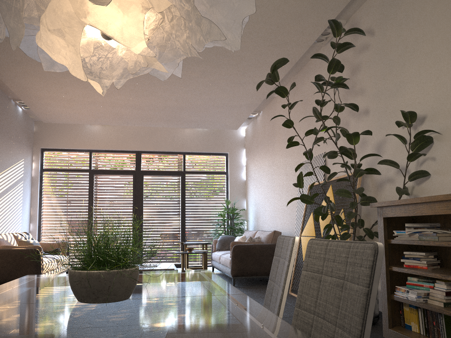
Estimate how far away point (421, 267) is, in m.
3.25
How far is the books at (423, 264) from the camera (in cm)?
326.3
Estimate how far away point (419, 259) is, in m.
3.27
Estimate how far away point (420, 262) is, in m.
3.26
